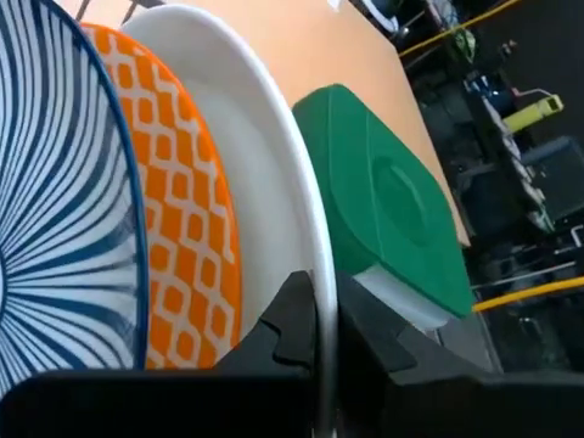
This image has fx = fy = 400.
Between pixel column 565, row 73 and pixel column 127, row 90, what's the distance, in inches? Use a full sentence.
The real-world distance between pixel column 565, row 73 and pixel column 127, row 90 is approximately 106.0 inches.
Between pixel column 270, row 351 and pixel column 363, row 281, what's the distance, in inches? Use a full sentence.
The real-world distance between pixel column 270, row 351 and pixel column 363, row 281 is approximately 6.3 inches.
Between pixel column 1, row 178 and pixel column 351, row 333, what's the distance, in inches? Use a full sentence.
The real-world distance between pixel column 1, row 178 and pixel column 351, row 333 is approximately 5.2 inches.
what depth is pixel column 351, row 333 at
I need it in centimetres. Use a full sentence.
The distance from the camera to pixel column 351, row 333 is 7.3 centimetres.
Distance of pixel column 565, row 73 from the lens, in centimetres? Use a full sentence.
Looking through the camera, pixel column 565, row 73 is about 220.9 centimetres away.
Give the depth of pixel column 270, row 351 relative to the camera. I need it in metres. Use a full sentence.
The distance between the lens and pixel column 270, row 351 is 0.063 metres.
